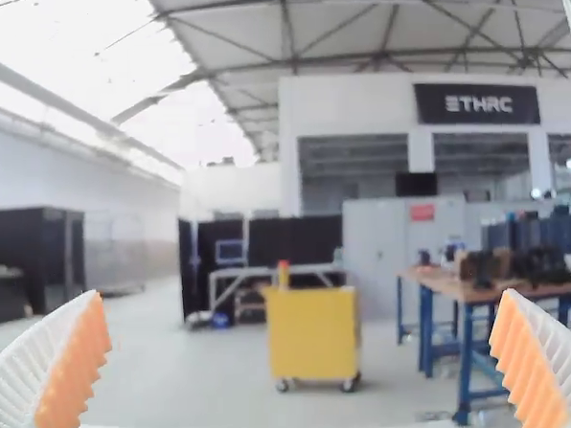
Operator: Farther one, point (556, 283) or point (495, 212)?
Robot: point (495, 212)
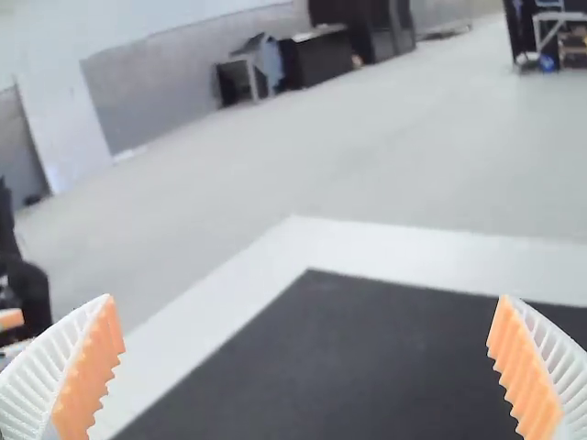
Operator: Farther one, point (474, 238) or point (429, 357)?
Robot: point (474, 238)
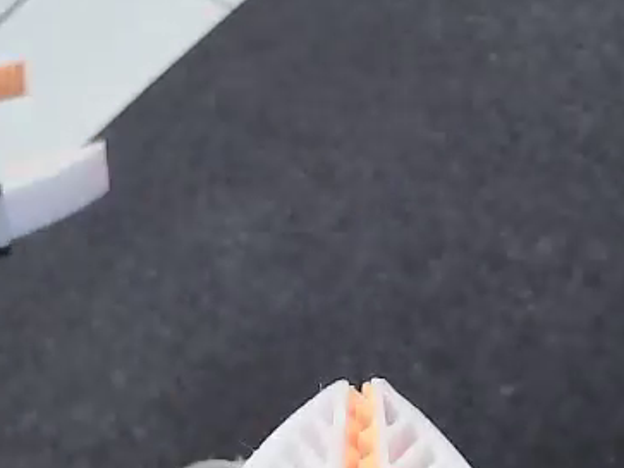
Operator: Farther one, point (528, 339) or point (184, 4)?
Robot: point (184, 4)
